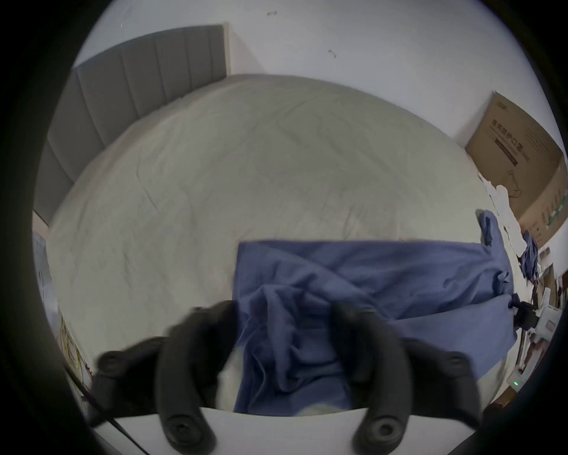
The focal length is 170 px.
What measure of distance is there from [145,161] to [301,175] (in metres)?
0.289

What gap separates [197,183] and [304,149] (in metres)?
0.165

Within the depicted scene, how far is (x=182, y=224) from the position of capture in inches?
6.50

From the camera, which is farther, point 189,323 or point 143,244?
point 143,244

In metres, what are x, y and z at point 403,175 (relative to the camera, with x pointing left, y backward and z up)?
(-0.208, -0.236, 0.091)

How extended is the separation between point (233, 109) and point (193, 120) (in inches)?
3.95

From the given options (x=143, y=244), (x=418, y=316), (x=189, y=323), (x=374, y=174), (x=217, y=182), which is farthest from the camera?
(x=374, y=174)

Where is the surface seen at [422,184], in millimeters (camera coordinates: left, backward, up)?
(-253, -232, 79)

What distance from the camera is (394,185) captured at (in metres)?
0.219

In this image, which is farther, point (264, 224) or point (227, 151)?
point (227, 151)

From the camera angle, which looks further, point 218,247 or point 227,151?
point 227,151

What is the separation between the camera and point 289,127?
0.279m

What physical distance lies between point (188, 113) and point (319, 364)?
1.817 feet

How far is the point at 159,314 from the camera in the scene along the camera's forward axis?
0.116m

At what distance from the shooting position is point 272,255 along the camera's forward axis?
15.3cm

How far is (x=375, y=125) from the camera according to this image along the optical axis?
33.5 centimetres

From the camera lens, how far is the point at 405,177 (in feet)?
0.770

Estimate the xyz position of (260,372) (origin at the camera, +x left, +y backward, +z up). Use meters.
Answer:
(0.020, -0.104, -0.119)

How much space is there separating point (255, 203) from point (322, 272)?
4.01 inches

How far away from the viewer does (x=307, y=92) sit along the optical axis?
1.438 ft

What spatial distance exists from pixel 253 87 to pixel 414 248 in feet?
2.175

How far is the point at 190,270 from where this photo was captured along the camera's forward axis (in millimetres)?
142

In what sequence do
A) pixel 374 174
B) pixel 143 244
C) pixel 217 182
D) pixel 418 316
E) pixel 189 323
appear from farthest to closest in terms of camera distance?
pixel 374 174
pixel 217 182
pixel 143 244
pixel 418 316
pixel 189 323
